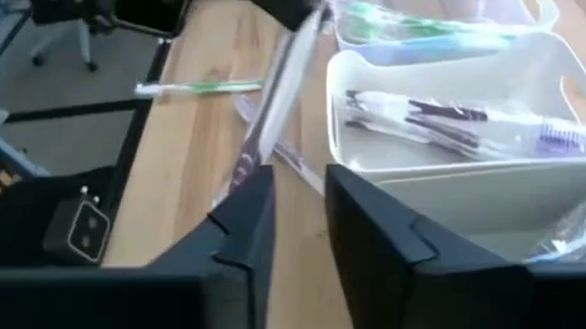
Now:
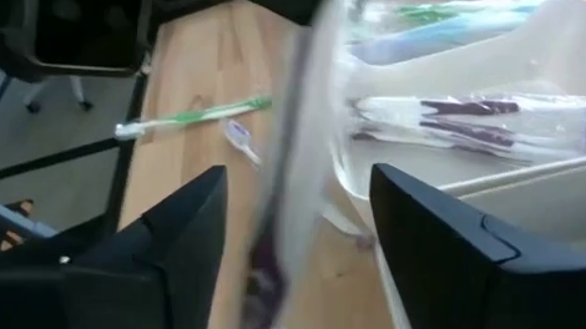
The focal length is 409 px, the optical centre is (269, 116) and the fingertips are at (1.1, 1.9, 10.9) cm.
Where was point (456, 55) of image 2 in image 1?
[446, 67]
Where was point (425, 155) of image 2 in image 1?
[406, 147]
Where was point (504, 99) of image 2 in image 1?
[477, 107]
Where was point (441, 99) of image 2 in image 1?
[426, 100]
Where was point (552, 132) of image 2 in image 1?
[511, 141]
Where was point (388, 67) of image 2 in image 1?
[386, 68]
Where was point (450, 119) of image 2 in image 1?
[431, 118]
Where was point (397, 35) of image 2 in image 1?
[398, 42]
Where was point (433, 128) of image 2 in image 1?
[415, 125]
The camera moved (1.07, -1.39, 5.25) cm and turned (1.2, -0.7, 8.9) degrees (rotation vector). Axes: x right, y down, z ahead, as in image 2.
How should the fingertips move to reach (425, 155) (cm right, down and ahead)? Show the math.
Match in image 1: (406, 147)
Lens distortion: small
Corrected for the turn = (406, 147) rotated by (-1.2, 0.7, -8.9) degrees = (416, 134)
Shift in y = 134 - 155 = -21 px
Pixels from centre = 134 - 116 = 18 px
Depth = (focal length × move down - pixels from centre × move ahead) / shift = (409 × (-1.39) - 18 × 5.25) / (-21) = (-568.51 - 94.5) / (-21) = -663.01 / (-21) = 31.6 cm
Right of the camera = (x - centre x) × depth / focal length = (425 - 269) × 31.6 / 409 = 12.1 cm
Down from the camera = (y - centre y) × depth / focal length = (155 - 116) × 31.6 / 409 = 3.0 cm
Offset = (right, down, depth) - fingertips = (12.1, 3.0, 31.6) - (1.1, 1.9, 10.9) = (11.0, 1.1, 20.7) cm
Between the fingers? no
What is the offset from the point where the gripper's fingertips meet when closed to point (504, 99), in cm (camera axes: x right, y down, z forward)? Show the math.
Match in image 1: (477, 107)
Lens distortion: small
Corrected for the turn = (477, 107) rotated by (-1.2, 0.7, -8.9) degrees = (480, 83)
Shift in x = 480 - 504 = -24 px
Pixels from centre = 480 - 269 = 211 px
Depth = (focal length × move right - pixels from centre × move ahead) / shift = (409 × 1.07 - 211 × 5.25) / (-24) = (437.63 - 1107.75) / (-24) = -670.12 / (-24) = 27.9 cm
Right of the camera = (x - centre x) × depth / focal length = (504 - 269) × 27.9 / 409 = 16.0 cm
Down from the camera = (y - centre y) × depth / focal length = (99 - 116) × 27.9 / 409 = -1.2 cm
Offset = (right, down, depth) - fingertips = (16.0, -1.2, 27.9) - (1.1, 1.9, 10.9) = (14.9, -3.1, 17.0) cm
Between the fingers? no
